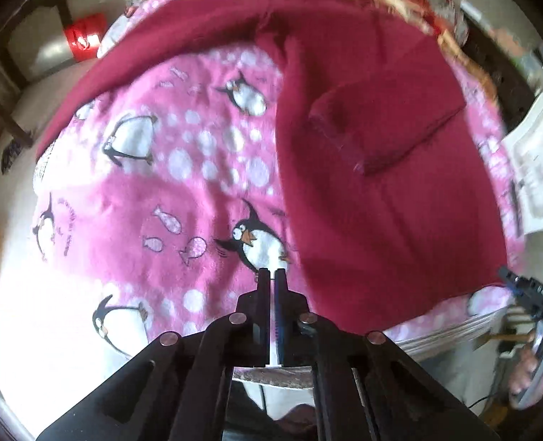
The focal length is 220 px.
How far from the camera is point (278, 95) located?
0.628 ft

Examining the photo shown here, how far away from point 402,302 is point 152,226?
0.656 feet

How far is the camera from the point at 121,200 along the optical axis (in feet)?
0.41

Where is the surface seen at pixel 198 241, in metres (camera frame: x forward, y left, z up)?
(0.140, 0.048, -0.014)

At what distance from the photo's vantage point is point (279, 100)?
176mm

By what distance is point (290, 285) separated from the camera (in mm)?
154

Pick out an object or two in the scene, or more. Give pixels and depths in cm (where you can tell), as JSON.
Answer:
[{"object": "pink penguin-print fleece blanket", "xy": [158, 189], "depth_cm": 13.7}, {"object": "short sleeve", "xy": [387, 129]}]

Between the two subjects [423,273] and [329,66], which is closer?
[423,273]

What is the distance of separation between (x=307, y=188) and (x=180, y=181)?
0.09 metres

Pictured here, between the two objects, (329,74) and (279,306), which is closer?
(279,306)

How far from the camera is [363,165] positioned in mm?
174

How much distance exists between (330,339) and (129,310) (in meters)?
0.12

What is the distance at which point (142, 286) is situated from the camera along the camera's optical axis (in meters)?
0.12

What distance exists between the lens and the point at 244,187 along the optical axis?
16.3cm

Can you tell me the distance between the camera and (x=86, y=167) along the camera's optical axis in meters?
0.13

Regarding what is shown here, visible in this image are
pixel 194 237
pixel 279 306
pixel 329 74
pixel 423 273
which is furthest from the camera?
pixel 329 74

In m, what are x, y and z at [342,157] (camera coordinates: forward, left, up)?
(0.175, -0.060, 0.053)
